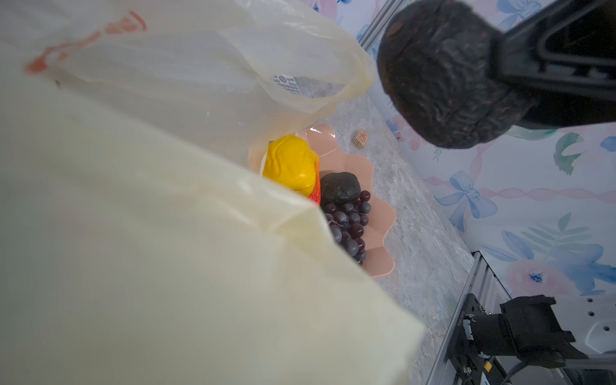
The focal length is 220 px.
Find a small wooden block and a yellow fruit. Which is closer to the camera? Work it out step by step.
Small wooden block: pixel (360, 141), depth: about 53.5 cm
Yellow fruit: pixel (289, 159), depth: about 24.5 cm
Compare the depths: 24.5 < 53.5
Answer: yellow fruit
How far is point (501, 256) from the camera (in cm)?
62.4
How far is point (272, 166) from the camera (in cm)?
24.4
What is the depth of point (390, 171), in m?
0.581
